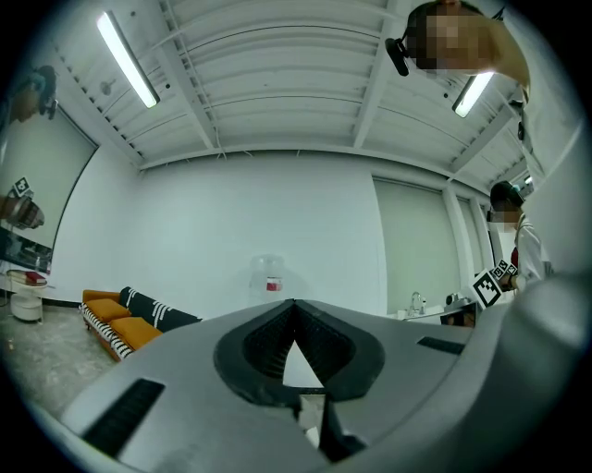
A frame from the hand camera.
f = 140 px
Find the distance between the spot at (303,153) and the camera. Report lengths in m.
about 1.77 metres
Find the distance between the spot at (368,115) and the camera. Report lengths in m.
about 1.12 metres
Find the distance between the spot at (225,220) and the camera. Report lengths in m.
about 1.49 metres
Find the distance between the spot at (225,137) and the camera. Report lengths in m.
about 1.66 metres
